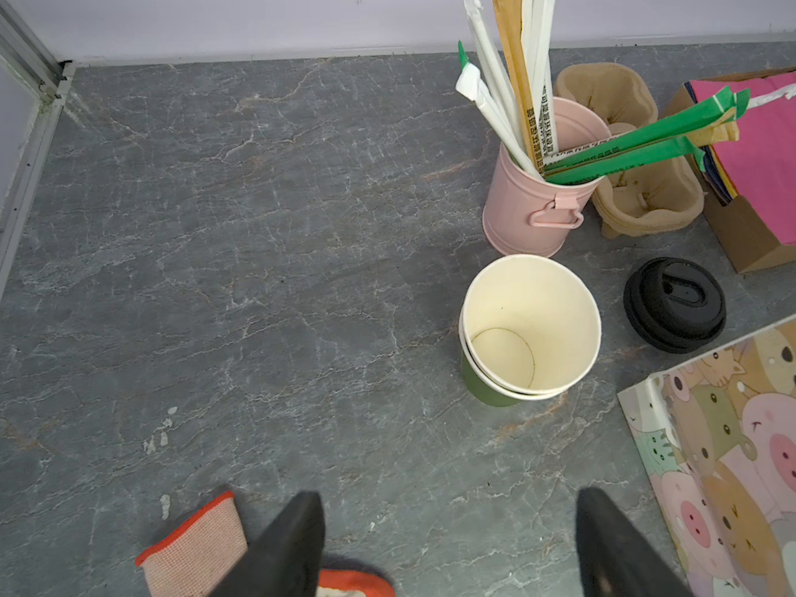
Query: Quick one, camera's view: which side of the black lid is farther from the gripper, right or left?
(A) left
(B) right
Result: B
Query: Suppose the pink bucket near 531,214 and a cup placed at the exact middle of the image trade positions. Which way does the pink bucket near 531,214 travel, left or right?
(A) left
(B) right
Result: A
